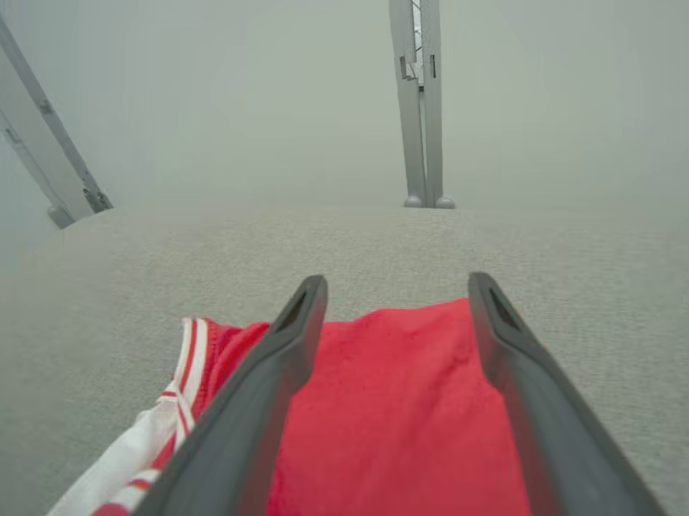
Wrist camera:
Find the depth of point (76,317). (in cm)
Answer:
36.2 centimeters
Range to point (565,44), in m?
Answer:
0.487 meters
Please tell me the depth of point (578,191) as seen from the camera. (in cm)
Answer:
59.3 centimeters
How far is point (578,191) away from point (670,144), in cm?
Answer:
14.9 centimeters
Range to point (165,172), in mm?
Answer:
1002 millimeters
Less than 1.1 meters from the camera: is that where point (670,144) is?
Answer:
Yes
